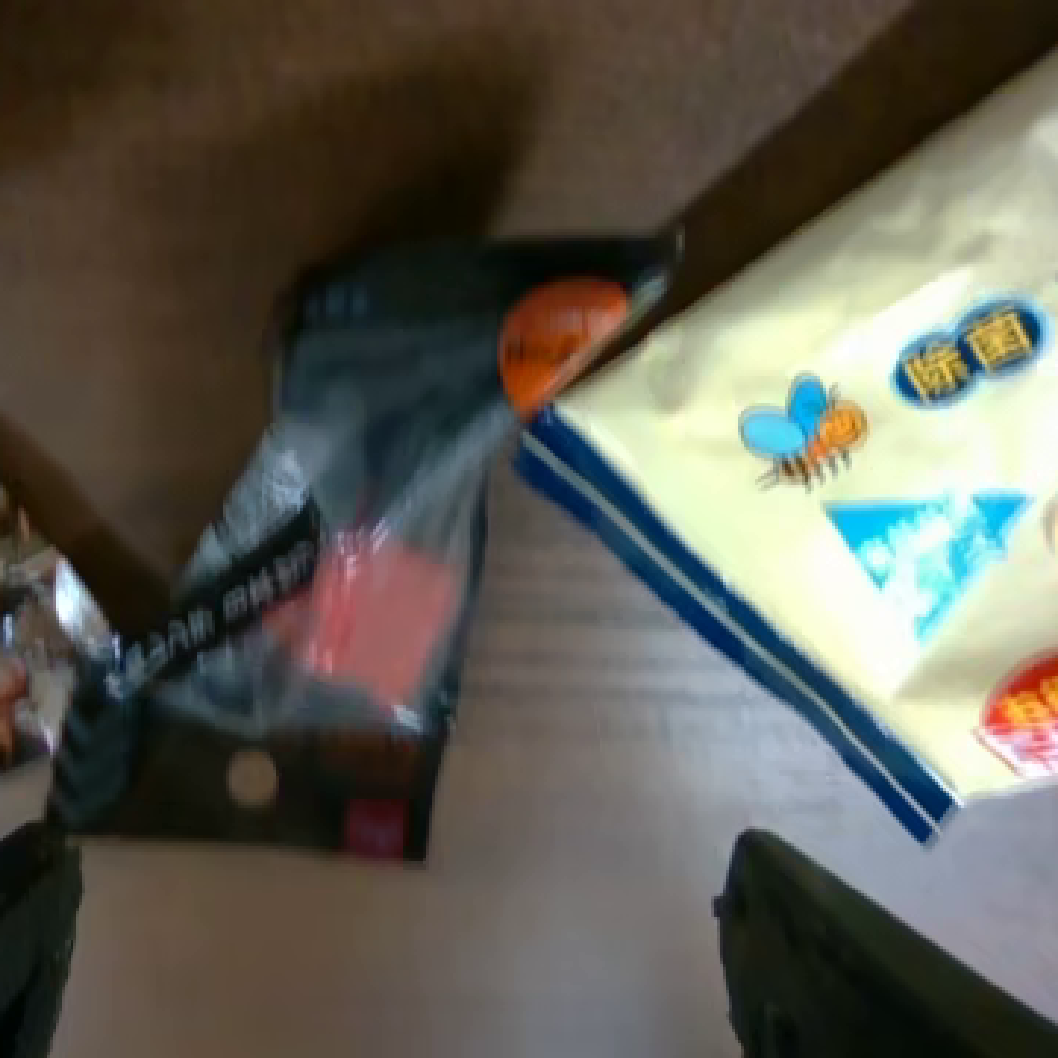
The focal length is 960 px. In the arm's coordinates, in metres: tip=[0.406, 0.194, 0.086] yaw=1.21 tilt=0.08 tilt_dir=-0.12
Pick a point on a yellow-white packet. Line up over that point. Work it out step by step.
Yellow-white packet: at (991, 442)
Going straight down, the gripper lands at: (388, 581)
Gap right in the picture ≈ 0.093 m
Gap up in the picture ≈ 0.017 m
Picture right, in the arm's axes = (cos(yaw), sin(yaw)) = (cos(1.21), sin(1.21)) = (0.353, 0.936)
Picture up, in the arm's axes = (-sin(yaw), cos(yaw)) = (-0.936, 0.353)
Move = gap right × picture right + gap up × picture up = 0.093 × (0.353, 0.936) + 0.017 × (-0.936, 0.353) = (0.017, 0.093) m
Goal = tip + move = (0.406, 0.194) + (0.017, 0.093) = (0.423, 0.287) m
Length of the move = √(0.017² + 0.093²) = 0.095 m
Lined up to begin with (within 0.02 m)? 0.095 ≥ 0.02, so no
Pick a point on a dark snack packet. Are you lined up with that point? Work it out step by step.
Dark snack packet: at (315, 636)
Going straight down, the gripper lands at: (388, 581)
Gap right in the picture ≈ -0.012 m
Gap up in the picture ≈ -0.011 m
Picture right, in the arm's axes = (cos(yaw), sin(yaw)) = (cos(1.21), sin(1.21)) = (0.353, 0.936)
Picture up, in the arm's axes = (-sin(yaw), cos(yaw)) = (-0.936, 0.353)
Move = gap right × picture right + gap up × picture up = -0.012 × (0.353, 0.936) + (-0.011) × (-0.936, 0.353) = (0.006, -0.015) m
Goal = tip + move = (0.406, 0.194) + (0.006, -0.015) = (0.412, 0.179) m
Length of the move = √(0.006² + (-0.015)²) = 0.016 m
Lined up (within 0.02 m)? 0.016 < 0.02, so yes
